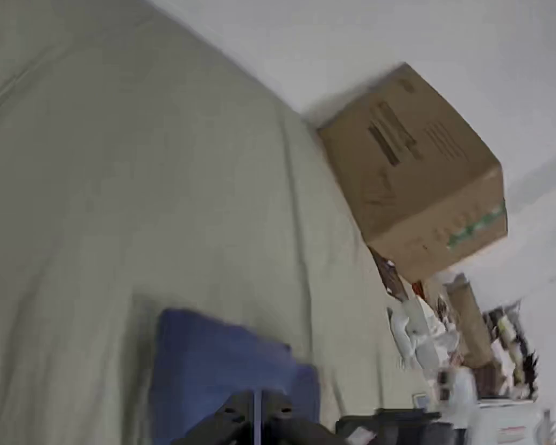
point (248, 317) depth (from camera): 13.3 inches.
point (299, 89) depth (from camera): 44.9 inches.
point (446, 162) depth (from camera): 34.1 inches.
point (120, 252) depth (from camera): 10.0 inches.
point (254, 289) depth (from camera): 14.8 inches.
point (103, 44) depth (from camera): 16.7 inches.
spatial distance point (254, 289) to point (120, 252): 7.0 inches.
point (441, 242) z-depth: 40.3 inches.
